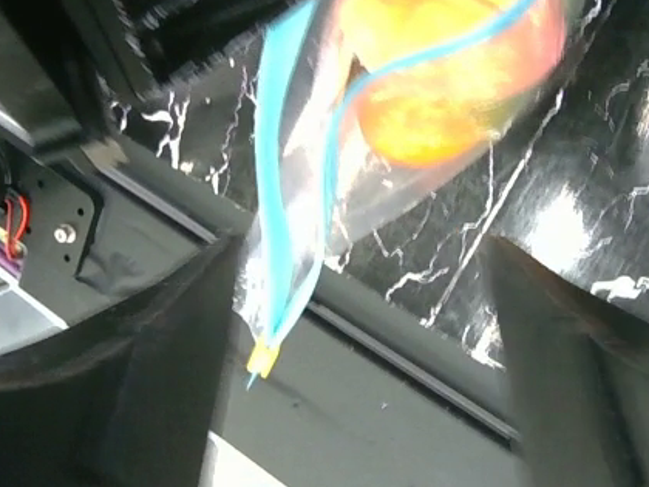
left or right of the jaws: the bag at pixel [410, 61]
right
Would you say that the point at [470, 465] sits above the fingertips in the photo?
no
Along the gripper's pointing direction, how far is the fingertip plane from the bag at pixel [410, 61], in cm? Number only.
5.7
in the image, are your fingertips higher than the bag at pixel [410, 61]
no
